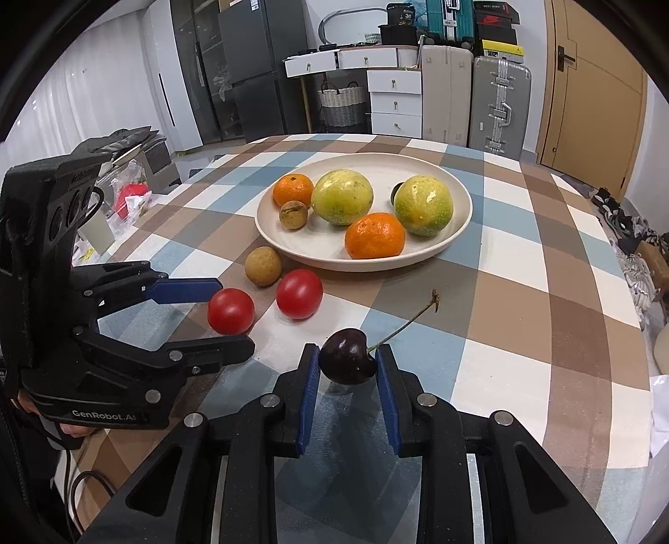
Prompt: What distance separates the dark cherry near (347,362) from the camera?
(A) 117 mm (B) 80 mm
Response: (A) 117 mm

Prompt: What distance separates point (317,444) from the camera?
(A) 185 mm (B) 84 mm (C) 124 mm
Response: (C) 124 mm

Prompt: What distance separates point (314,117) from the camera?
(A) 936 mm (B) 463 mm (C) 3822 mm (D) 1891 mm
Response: (D) 1891 mm

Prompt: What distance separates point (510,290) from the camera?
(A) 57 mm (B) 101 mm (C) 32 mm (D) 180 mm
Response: (D) 180 mm

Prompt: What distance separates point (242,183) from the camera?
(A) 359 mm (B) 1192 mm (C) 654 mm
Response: (A) 359 mm

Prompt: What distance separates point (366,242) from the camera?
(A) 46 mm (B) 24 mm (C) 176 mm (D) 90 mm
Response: (C) 176 mm

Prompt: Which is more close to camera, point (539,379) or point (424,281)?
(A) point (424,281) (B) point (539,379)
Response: (B) point (539,379)

